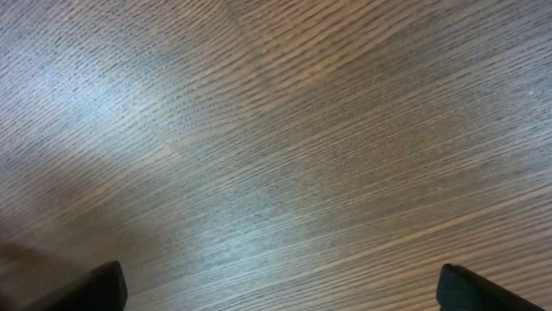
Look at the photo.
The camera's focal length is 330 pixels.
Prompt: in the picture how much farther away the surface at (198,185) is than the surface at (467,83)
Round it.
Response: The surface at (198,185) is farther by 5 centimetres.

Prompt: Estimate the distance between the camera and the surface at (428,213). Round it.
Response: The surface at (428,213) sits about 20 centimetres away.

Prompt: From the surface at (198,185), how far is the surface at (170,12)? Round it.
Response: It comes to 10 centimetres.

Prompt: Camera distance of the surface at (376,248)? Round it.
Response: Roughly 22 centimetres from the viewpoint.

